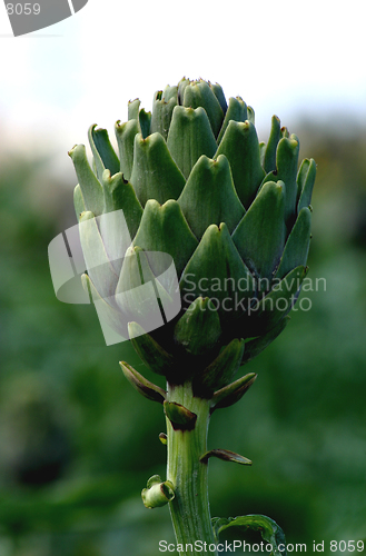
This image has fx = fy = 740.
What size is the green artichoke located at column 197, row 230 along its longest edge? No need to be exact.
12 centimetres
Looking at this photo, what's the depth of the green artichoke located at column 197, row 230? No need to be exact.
26 centimetres
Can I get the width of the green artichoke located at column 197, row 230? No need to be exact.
8 centimetres
